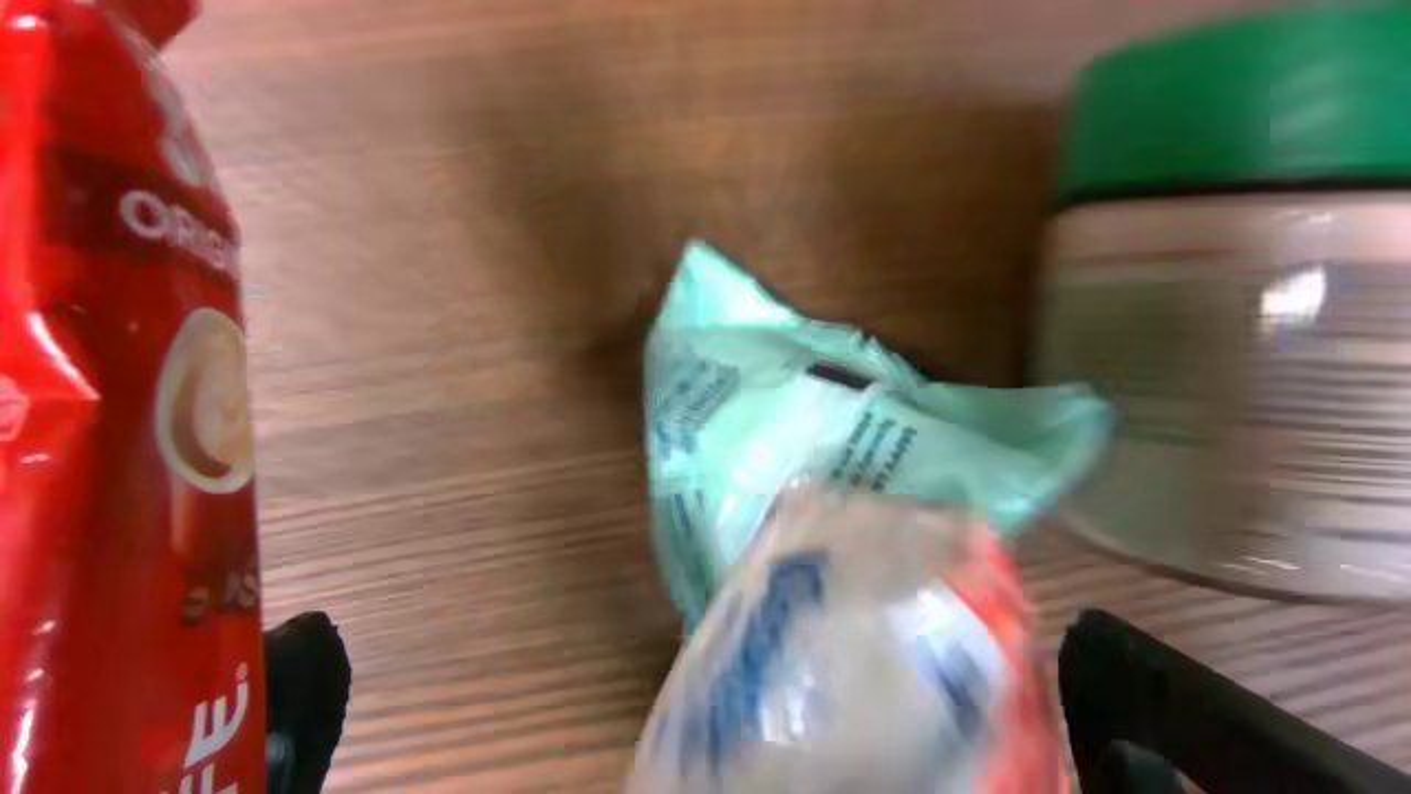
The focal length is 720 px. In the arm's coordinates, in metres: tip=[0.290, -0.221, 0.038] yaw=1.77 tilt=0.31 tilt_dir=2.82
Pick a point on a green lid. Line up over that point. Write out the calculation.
Green lid: pixel (1257, 100)
Going straight down, the gripper lands at: (685, 594)
Gap right in the picture ≈ 0.072 m
Gap up in the picture ≈ 0.072 m
Picture right, in the arm's axes = (cos(yaw), sin(yaw)) = (cos(1.77), sin(1.77)) = (-0.198, 0.980)
Picture up, in the arm's axes = (-sin(yaw), cos(yaw)) = (-0.980, -0.198)
Move = gap right × picture right + gap up × picture up = 0.072 × (-0.198, 0.980) + 0.072 × (-0.980, -0.198) = (-0.085, 0.056) m
New position = tip + move = (0.290, -0.221) + (-0.085, 0.056) = (0.205, -0.165) m
Length of the move = √((-0.085)² + 0.056²) = 0.102 m
Lined up before moving (within 0.02 m)? 0.102 ≥ 0.02, so no
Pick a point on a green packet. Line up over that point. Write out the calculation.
Green packet: pixel (785, 404)
Going straight down, the gripper lands at: (685, 594)
Gap right in the picture ≈ 0.014 m
Gap up in the picture ≈ 0.030 m
Picture right, in the arm's axes = (cos(yaw), sin(yaw)) = (cos(1.77), sin(1.77)) = (-0.198, 0.980)
Picture up, in the arm's axes = (-sin(yaw), cos(yaw)) = (-0.980, -0.198)
Move = gap right × picture right + gap up × picture up = 0.014 × (-0.198, 0.980) + 0.030 × (-0.980, -0.198) = (-0.032, 0.008) m
New position = tip + move = (0.290, -0.221) + (-0.032, 0.008) = (0.258, -0.213) m
Length of the move = √((-0.032)² + 0.008²) = 0.033 m
Lined up before moving (within 0.02 m)? 0.033 ≥ 0.02, so no
